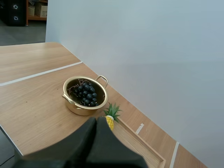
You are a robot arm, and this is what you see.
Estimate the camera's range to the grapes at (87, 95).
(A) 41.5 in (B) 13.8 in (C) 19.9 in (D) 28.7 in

(C)

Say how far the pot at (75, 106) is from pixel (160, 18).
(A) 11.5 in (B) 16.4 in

(B)

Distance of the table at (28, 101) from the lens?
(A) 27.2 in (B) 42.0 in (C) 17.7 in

(C)

